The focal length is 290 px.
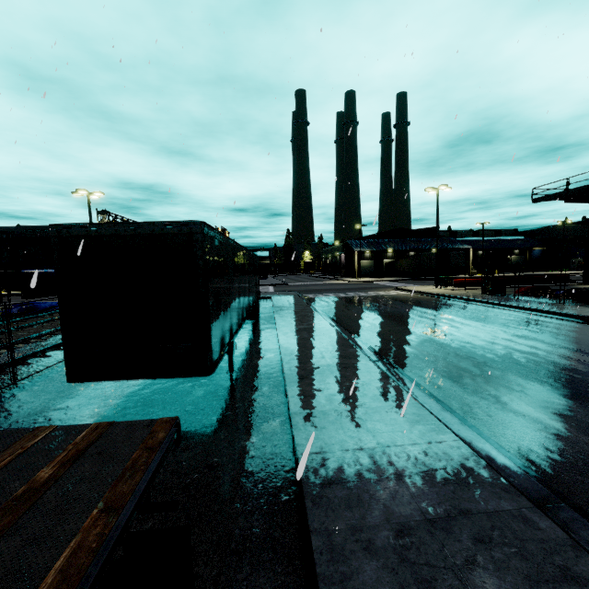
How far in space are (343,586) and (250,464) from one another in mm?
2575

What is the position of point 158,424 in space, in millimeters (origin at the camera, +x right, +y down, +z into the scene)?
(-1373, 1317, 2979)

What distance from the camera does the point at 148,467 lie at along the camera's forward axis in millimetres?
2352

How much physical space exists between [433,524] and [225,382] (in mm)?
6212

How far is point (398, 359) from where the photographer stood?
30.1ft

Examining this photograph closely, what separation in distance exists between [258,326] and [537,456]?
1299 cm

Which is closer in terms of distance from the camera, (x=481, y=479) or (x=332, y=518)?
(x=332, y=518)

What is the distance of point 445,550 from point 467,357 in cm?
751

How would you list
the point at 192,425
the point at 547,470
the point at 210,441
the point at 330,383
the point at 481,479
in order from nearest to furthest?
the point at 481,479
the point at 547,470
the point at 210,441
the point at 192,425
the point at 330,383

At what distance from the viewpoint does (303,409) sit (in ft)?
18.4

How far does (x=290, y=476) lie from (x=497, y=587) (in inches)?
107

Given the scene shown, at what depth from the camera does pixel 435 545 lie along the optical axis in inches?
111

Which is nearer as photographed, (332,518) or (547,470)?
(332,518)

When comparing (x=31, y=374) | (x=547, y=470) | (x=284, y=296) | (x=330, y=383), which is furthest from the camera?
(x=284, y=296)

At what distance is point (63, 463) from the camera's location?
7.93 ft

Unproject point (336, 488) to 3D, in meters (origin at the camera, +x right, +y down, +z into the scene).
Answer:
(0.51, 2.37, 3.60)

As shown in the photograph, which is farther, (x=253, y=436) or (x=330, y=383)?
(x=330, y=383)

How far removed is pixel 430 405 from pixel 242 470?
357 centimetres

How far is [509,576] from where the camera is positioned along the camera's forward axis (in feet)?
8.30

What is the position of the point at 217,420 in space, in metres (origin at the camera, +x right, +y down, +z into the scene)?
(-1.62, 2.66, 6.23)

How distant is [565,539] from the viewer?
2.85 meters

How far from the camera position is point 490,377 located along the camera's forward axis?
7508 millimetres

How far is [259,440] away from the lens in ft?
17.9
